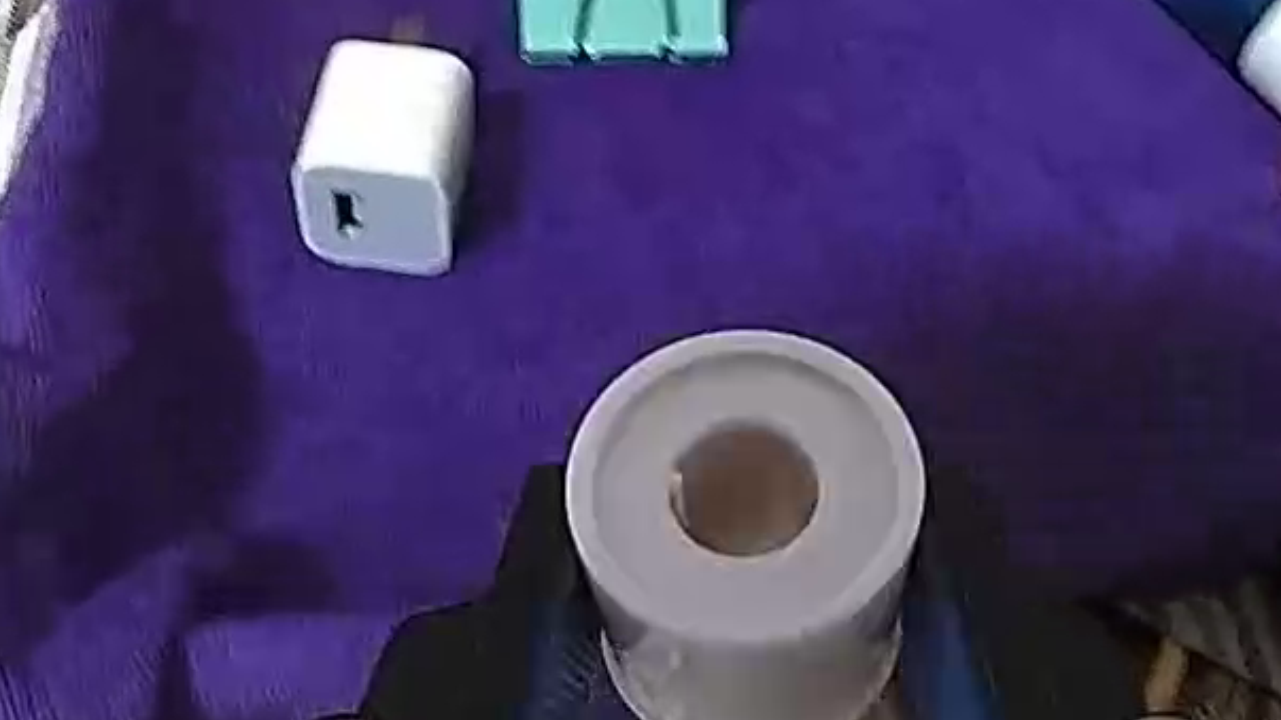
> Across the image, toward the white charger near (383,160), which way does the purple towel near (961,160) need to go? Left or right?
Left
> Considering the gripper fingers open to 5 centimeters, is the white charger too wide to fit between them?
No
